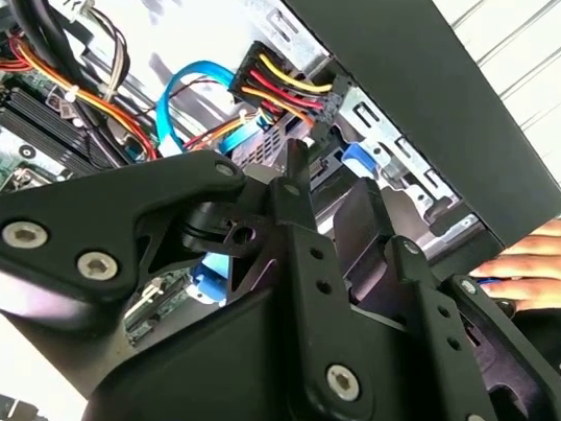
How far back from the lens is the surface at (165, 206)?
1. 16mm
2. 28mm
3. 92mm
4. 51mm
3.
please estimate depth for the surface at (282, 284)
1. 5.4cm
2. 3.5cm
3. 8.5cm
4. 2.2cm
3.
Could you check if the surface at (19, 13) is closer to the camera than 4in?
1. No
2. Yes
1.
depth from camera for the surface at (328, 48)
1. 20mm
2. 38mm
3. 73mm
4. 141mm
4.
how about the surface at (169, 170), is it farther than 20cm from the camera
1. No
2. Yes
1.
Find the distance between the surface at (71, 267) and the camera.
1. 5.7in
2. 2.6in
2.
